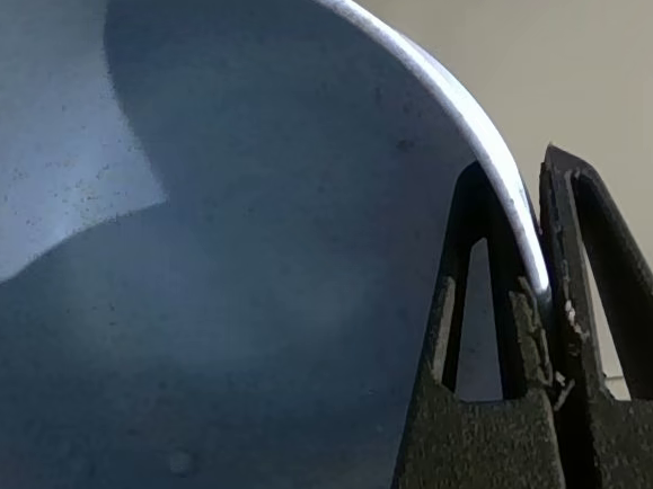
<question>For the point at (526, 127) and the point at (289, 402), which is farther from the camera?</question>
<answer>the point at (526, 127)</answer>
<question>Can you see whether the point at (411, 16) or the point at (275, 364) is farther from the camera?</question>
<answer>the point at (411, 16)</answer>
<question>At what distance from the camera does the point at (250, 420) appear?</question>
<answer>186 mm</answer>
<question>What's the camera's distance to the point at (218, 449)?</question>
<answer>186 mm</answer>
